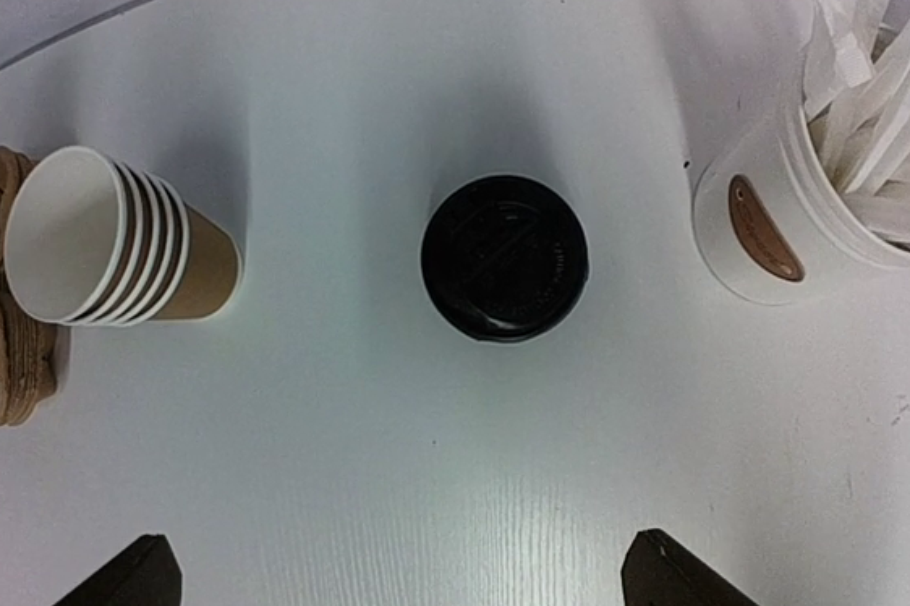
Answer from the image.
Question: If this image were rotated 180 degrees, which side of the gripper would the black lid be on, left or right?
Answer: left

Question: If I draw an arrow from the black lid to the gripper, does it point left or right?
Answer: left

